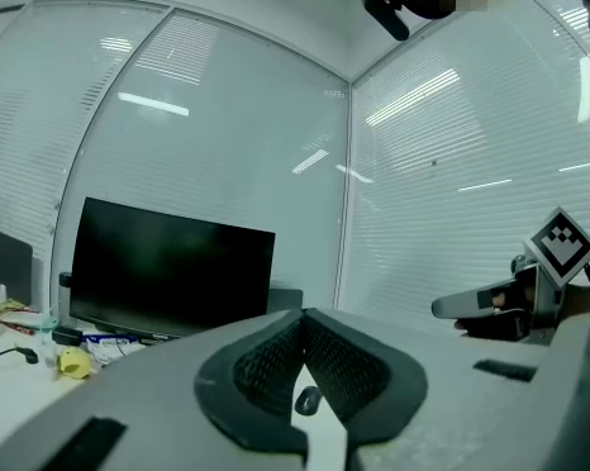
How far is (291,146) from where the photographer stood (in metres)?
0.919

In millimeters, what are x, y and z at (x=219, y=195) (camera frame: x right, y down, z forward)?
(-315, -163, 752)

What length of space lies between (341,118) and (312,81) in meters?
0.315

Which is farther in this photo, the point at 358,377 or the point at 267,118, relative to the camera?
the point at 267,118

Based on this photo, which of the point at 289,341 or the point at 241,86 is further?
the point at 241,86

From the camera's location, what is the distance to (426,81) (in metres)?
0.632

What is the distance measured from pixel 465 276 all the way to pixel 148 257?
0.975 meters

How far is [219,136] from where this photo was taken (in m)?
0.753

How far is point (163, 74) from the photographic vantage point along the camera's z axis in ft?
2.028

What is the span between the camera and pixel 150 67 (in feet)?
1.907

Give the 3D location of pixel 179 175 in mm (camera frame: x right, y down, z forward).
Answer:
(-469, -235, 678)

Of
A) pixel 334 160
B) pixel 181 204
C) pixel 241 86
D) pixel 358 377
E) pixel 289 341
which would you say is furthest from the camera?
pixel 334 160

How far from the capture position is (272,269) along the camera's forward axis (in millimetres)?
849

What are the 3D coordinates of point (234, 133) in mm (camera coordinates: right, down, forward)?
(-281, -467, 786)

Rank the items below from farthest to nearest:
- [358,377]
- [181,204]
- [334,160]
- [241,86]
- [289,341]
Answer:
1. [334,160]
2. [241,86]
3. [181,204]
4. [289,341]
5. [358,377]

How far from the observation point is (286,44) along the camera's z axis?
0.916 metres

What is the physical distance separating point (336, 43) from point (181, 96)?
1424 mm

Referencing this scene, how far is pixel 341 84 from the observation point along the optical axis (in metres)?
1.133

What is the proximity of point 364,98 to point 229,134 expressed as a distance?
916 mm

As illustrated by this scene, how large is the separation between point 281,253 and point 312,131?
704 millimetres

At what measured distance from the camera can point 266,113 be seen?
0.858 meters

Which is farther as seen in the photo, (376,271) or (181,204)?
(376,271)

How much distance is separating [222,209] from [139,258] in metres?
0.370
